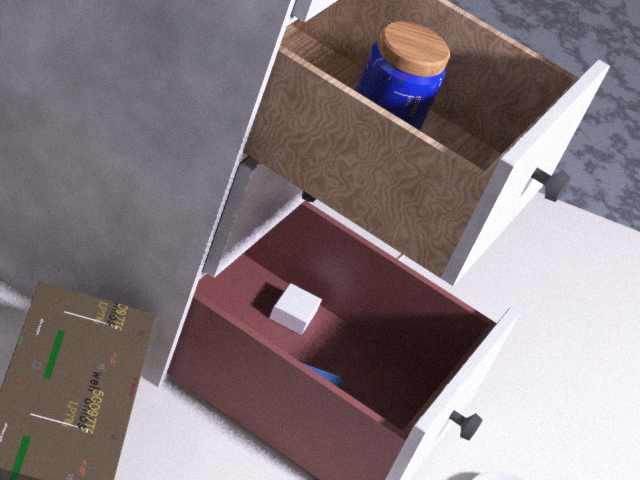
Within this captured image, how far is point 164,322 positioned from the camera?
4.262ft

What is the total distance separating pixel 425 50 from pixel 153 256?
311 mm

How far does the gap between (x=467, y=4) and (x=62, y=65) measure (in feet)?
9.54

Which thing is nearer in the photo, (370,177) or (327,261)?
(370,177)

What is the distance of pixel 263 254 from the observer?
1.49 metres

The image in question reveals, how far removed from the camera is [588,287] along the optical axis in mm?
1668

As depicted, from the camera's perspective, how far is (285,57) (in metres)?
1.11

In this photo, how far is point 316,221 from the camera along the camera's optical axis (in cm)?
143.5

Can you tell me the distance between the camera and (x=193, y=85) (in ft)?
3.77

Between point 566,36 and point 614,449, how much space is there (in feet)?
8.92

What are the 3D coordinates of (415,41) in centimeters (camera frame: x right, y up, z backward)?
(8.0, 16.6, -117.0)

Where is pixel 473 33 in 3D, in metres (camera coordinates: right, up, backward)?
(0.136, 0.183, -1.244)

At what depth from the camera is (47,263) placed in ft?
4.41

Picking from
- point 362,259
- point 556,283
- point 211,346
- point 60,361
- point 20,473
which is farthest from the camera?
point 556,283

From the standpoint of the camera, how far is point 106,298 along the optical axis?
132.4 cm

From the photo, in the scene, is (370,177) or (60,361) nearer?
(370,177)

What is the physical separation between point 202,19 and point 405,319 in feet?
1.47
